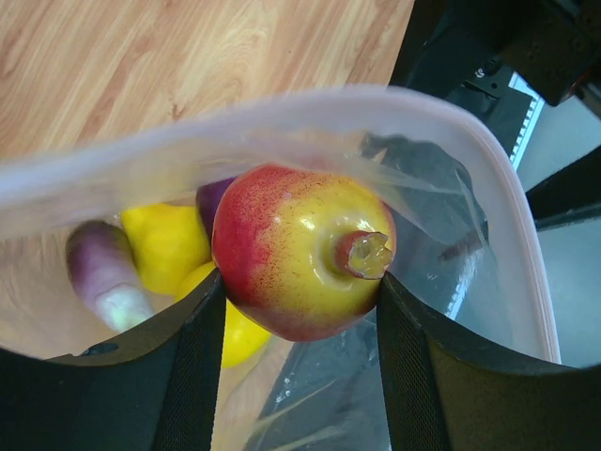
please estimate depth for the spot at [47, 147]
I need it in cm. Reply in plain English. The spot at [47, 147] sits 34.0 cm from the camera.
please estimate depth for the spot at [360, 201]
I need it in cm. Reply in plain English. The spot at [360, 201] sits 12.6 cm from the camera.
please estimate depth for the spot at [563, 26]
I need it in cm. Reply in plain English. The spot at [563, 26] sits 12.3 cm from the camera.
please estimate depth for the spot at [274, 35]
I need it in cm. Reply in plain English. The spot at [274, 35] sits 37.0 cm from the camera.
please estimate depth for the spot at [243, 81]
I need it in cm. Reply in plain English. The spot at [243, 81] sits 36.5 cm from the camera.
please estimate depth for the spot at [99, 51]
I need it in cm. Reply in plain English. The spot at [99, 51] sits 34.9 cm from the camera.
